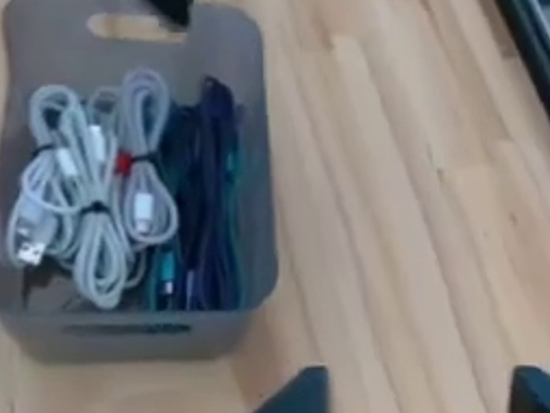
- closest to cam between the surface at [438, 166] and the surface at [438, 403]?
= surface at [438, 403]
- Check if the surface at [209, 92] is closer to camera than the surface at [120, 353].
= no
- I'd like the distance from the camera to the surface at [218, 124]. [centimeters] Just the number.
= 44.9
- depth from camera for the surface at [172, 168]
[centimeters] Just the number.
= 43.8
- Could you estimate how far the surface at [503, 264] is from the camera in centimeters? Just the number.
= 46.8
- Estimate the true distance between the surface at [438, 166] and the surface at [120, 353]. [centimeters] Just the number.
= 25.3
